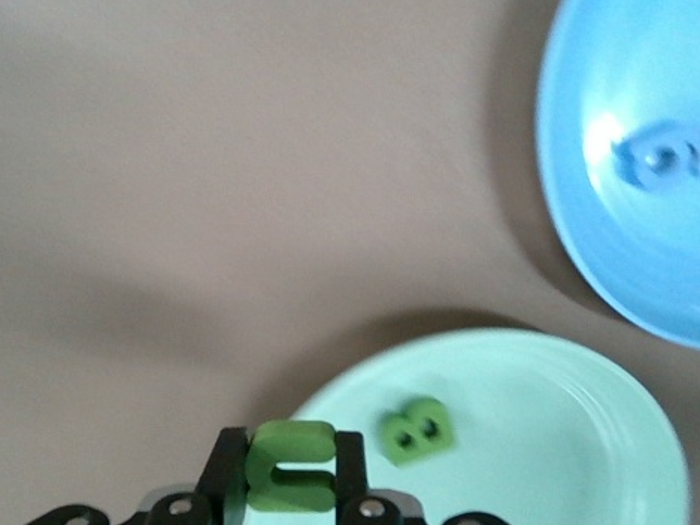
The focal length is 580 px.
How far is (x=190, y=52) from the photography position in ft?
0.69

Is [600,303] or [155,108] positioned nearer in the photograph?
[155,108]

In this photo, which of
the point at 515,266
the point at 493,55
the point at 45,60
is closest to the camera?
the point at 45,60

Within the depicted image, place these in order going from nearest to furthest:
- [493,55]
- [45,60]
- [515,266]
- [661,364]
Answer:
[45,60], [493,55], [515,266], [661,364]

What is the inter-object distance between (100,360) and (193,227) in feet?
0.22

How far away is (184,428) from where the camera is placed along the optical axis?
24.5 centimetres

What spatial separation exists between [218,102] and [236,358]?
10.4 cm

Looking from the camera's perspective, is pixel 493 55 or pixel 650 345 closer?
pixel 493 55

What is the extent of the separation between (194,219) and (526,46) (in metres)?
0.15

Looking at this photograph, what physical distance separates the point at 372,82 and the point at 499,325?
4.58 inches

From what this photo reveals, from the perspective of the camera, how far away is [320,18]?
0.21m

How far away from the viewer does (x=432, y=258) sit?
24.3 cm

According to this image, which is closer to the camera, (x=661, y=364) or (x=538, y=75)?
(x=538, y=75)

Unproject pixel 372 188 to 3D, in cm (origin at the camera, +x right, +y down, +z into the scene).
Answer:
(0.9, -3.0, 23.3)

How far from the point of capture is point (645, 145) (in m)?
0.24

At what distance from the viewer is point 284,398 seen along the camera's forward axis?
0.25 metres

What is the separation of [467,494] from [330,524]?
2.56 inches

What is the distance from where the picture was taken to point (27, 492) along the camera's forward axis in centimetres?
24.2

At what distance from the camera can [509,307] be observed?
0.25m

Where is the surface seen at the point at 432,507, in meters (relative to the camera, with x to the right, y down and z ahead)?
(0.037, 0.112, 0.265)

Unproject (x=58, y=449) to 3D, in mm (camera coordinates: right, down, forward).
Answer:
(-124, 80, 240)

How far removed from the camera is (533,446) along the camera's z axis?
26.5 cm

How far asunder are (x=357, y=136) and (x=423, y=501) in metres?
0.17
